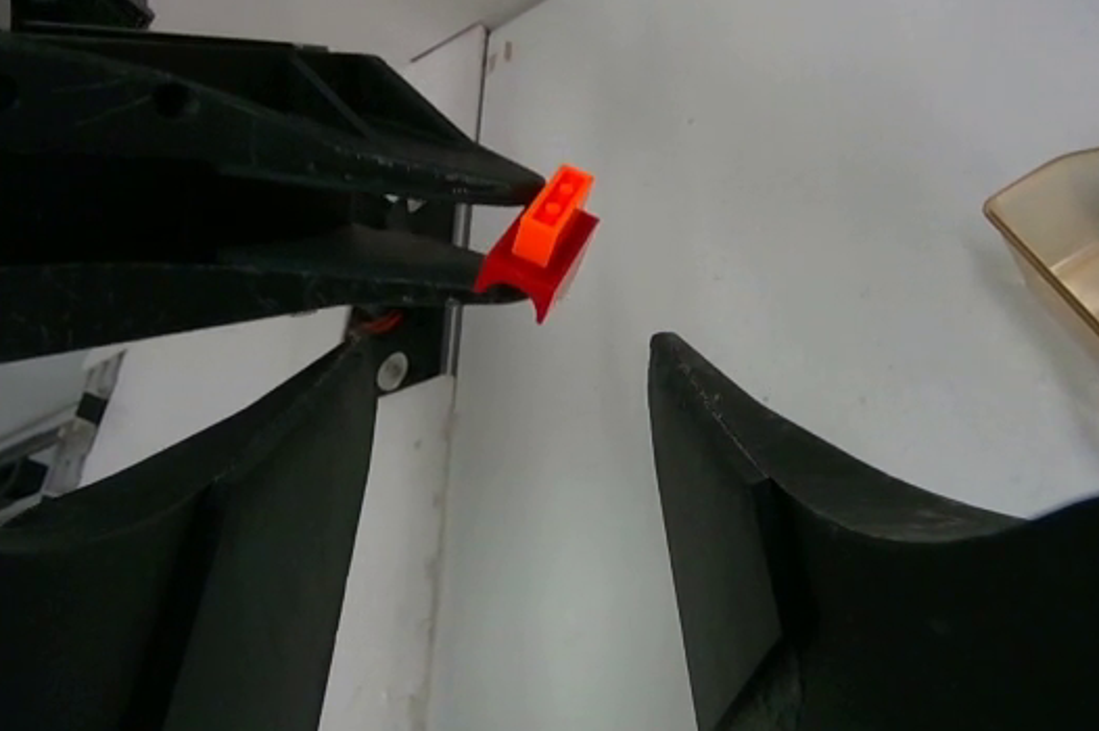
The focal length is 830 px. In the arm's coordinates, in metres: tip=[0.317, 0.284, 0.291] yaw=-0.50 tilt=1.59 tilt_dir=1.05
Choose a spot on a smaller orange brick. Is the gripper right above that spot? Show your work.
Smaller orange brick: pixel (544, 222)
Going straight down, the gripper lands at: (914, 677)
Gap right in the picture ≈ 0.006 m (measured parallel to the ground, though from here the point appears left of the landing spot)
Gap up in the picture ≈ 0.032 m
Picture right, in the arm's axes = (cos(yaw), sin(yaw)) = (cos(-0.50), sin(-0.50)) = (0.878, -0.479)
Picture up, in the arm's axes = (-sin(yaw), cos(yaw)) = (0.479, 0.878)
Move = gap right * picture right + gap up * picture up = 0.006 * (0.878, -0.479) + 0.032 * (0.479, 0.878) = (0.021, 0.025) m
New position = tip + move = (0.317, 0.284) + (0.021, 0.025) = (0.338, 0.309) m
Length of the move = sqrt(0.021^2 + 0.025^2) = 0.033 m
Lined up (within 0.02 m)? 0.033 >= 0.02, so no
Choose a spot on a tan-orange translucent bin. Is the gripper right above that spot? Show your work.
Tan-orange translucent bin: pixel (1060, 216)
Going straight down, the gripper lands at: (914, 677)
Gap right in the picture ≈ 0.117 m
Gap up in the picture ≈ 0.149 m
Picture right, in the arm's axes = (cos(yaw), sin(yaw)) = (cos(-0.50), sin(-0.50)) = (0.878, -0.479)
Picture up, in the arm's axes = (-sin(yaw), cos(yaw)) = (0.479, 0.878)
Move = gap right * picture right + gap up * picture up = 0.117 * (0.878, -0.479) + 0.149 * (0.479, 0.878) = (0.174, 0.075) m
New position = tip + move = (0.317, 0.284) + (0.174, 0.075) = (0.491, 0.359) m
Length of the move = sqrt(0.174^2 + 0.075^2) = 0.189 m
Lined up (within 0.02 m)? 0.189 >= 0.02, so no
